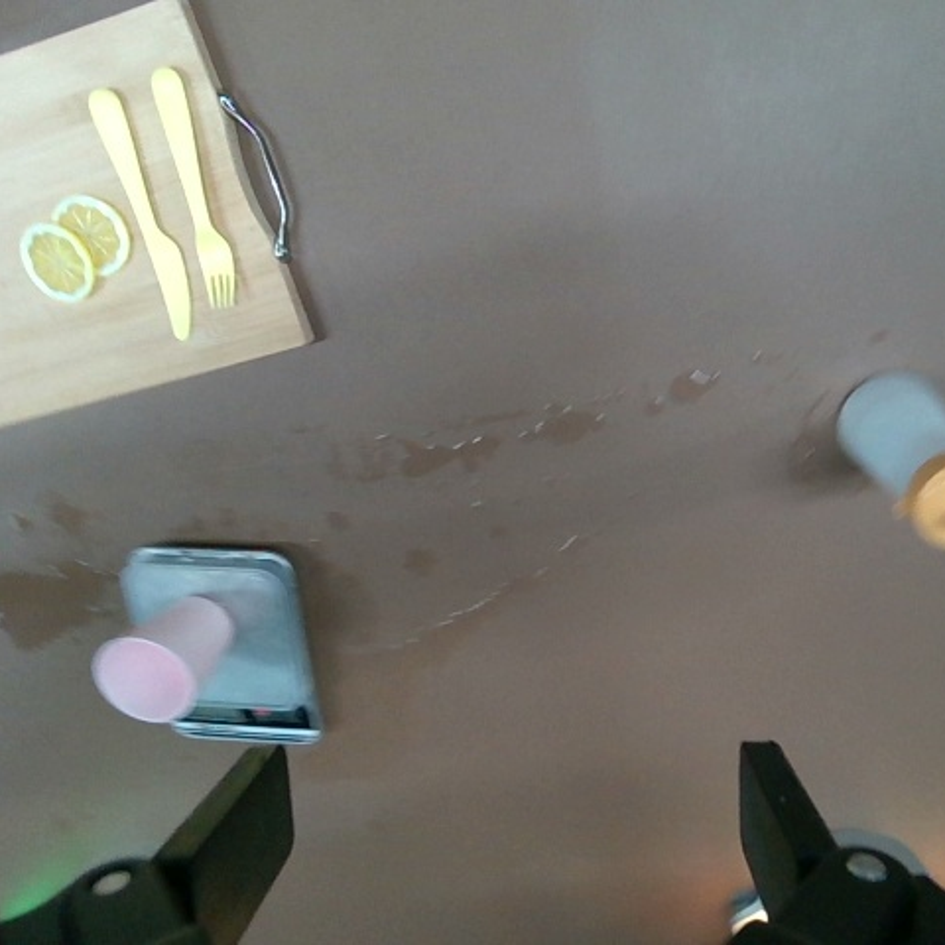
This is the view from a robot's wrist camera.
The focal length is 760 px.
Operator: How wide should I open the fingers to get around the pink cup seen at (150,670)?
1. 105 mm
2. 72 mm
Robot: 2.
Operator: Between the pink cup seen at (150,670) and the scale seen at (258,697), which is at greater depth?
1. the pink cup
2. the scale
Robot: 2.
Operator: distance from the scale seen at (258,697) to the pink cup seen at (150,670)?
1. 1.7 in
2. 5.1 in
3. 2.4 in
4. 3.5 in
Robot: 2.
